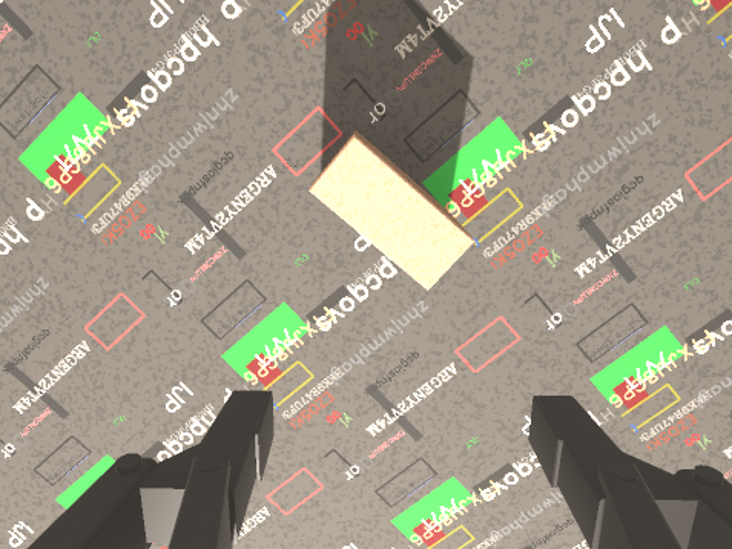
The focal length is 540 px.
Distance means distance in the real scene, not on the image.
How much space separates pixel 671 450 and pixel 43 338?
15.53 inches

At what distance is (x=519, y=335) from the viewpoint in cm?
32.3

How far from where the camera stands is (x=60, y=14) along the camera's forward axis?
0.887 feet

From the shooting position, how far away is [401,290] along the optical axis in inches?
12.38

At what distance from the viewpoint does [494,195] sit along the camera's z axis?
29.9cm

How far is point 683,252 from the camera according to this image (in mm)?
309

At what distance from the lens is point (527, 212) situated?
302 mm

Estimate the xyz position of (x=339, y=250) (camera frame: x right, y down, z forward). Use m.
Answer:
(-0.015, -0.013, 0.307)

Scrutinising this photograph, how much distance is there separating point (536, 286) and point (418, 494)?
0.514 ft

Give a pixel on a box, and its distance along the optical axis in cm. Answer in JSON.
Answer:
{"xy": [392, 210], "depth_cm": 22.8}

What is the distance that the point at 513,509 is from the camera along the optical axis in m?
0.358

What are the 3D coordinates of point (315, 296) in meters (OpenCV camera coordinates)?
(-0.030, 0.013, 0.315)

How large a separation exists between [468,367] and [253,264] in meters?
0.143

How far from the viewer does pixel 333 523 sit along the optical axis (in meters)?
0.361

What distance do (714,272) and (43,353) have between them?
15.69 inches
